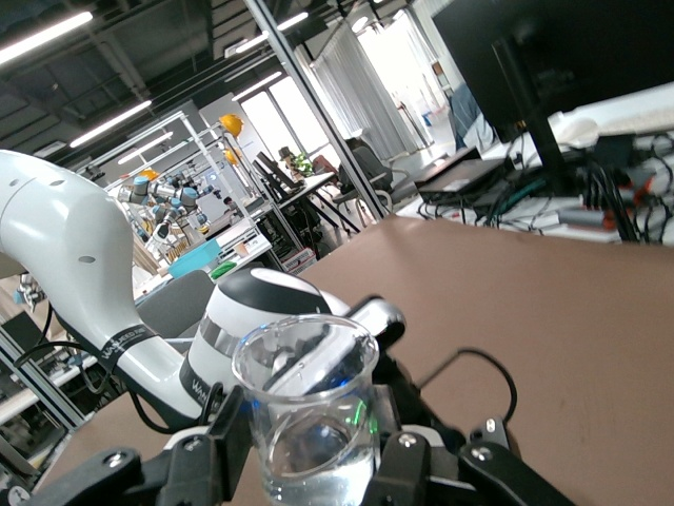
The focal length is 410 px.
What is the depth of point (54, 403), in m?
1.19
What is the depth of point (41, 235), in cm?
37.2
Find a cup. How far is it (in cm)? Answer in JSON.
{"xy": [302, 368], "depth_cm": 16.5}
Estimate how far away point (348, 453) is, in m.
0.14
